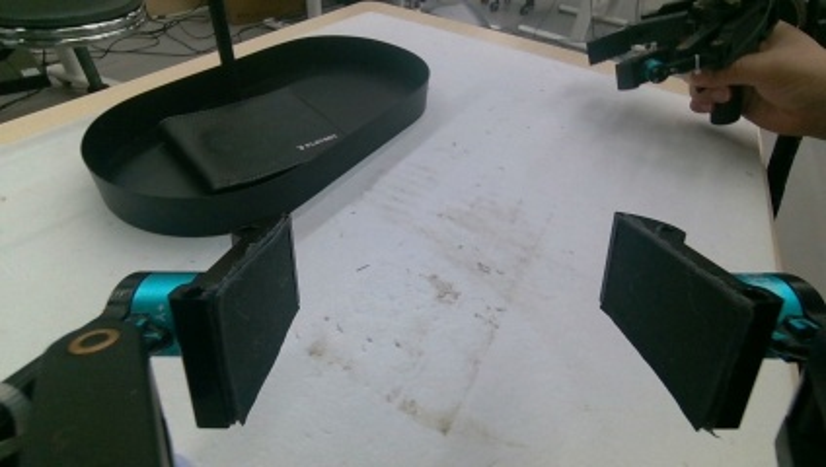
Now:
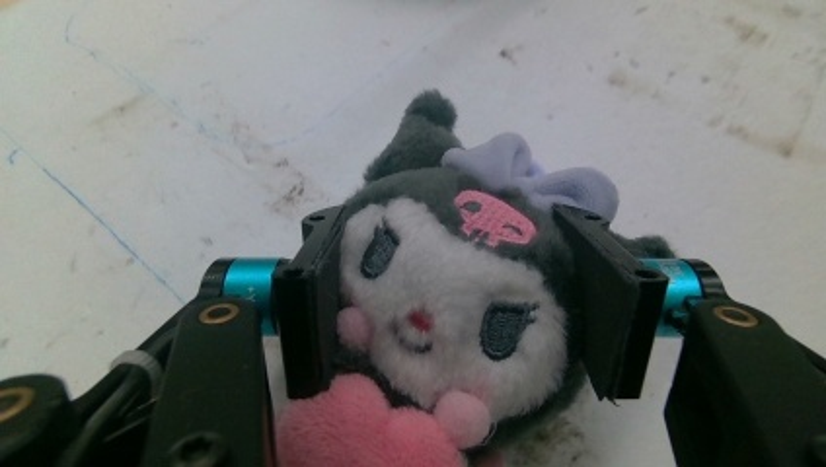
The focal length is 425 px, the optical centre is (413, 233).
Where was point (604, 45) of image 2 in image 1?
[318, 309]
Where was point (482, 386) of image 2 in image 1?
out of view
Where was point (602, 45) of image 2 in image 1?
[316, 309]
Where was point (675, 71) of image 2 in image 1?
[372, 336]
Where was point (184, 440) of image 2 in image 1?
on the gripper
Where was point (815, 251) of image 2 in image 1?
out of view
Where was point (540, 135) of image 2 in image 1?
hidden
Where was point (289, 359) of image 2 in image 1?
on the gripper
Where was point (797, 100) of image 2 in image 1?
[467, 366]
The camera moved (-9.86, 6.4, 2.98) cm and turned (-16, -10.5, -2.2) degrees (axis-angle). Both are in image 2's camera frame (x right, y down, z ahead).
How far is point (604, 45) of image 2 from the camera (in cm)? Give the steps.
Same point in image 1: (318, 309)
Lens distortion: small
With the camera's turn undone = (318, 309) rotated by (16, 10.5, 2.2) degrees = (398, 187)
Disparity in x = 398 - 604 = -206 px
Pixels from centre = 398 - 413 = -15 px
Depth = (focal length * move right - pixels from centre * move ahead) / disparity = (425 * (-9.86) - (-15) * 2.98) / (-206) = (-4190.5 - (-44.7)) / (-206) = -4145.8 / (-206) = 20.1 cm
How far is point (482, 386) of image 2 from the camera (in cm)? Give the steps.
Same point in image 1: out of view, so can't triangulate
Depth by eye ~ 8.0 cm
